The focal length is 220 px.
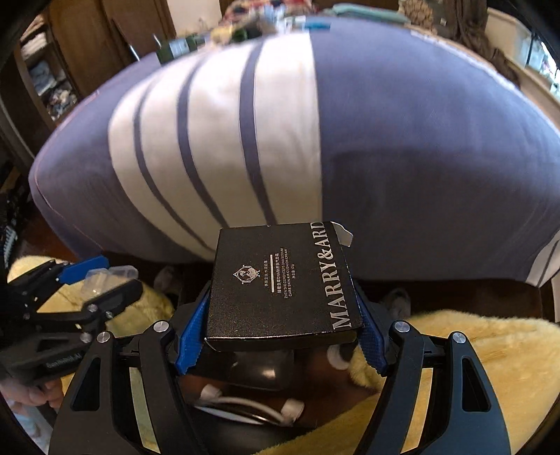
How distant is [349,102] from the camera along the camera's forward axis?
0.372ft

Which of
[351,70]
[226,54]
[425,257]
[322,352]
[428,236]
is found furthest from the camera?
[322,352]

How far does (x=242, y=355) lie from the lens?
0.433 meters

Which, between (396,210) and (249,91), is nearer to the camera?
(249,91)

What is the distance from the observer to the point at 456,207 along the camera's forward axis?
0.128 m

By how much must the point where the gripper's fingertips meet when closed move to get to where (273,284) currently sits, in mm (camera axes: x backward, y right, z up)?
(30, -4, 11)

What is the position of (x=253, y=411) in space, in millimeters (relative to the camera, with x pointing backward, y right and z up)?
(-323, -53, -369)

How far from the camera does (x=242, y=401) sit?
1.127ft

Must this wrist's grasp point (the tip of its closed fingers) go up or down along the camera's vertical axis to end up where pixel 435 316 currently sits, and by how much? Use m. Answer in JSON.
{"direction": "down", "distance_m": 0.086}

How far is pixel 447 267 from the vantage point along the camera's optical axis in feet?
0.718

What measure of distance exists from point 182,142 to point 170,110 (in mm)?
31

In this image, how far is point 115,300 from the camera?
0.356 ft

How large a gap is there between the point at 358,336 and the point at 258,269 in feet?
0.192

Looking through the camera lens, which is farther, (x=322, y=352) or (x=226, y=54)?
(x=322, y=352)

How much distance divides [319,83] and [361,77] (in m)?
0.030

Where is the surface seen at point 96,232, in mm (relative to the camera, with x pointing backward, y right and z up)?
(-305, -353, -4)

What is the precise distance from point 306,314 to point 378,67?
162mm

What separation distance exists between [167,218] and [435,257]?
1.018ft

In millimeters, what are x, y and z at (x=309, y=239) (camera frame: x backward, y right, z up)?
(-119, 17, -5)

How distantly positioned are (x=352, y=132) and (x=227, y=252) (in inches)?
4.09

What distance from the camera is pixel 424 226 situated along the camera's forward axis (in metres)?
0.156

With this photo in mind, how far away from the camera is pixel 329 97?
0.115 m

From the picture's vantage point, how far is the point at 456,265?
21.2 centimetres

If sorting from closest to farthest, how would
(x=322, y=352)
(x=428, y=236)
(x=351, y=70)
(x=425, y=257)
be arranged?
1. (x=351, y=70)
2. (x=428, y=236)
3. (x=425, y=257)
4. (x=322, y=352)

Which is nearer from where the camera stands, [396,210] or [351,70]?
[351,70]

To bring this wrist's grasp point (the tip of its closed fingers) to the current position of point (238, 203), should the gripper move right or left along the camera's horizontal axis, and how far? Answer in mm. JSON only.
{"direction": "left", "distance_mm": 35}

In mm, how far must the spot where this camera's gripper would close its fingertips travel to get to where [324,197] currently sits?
73
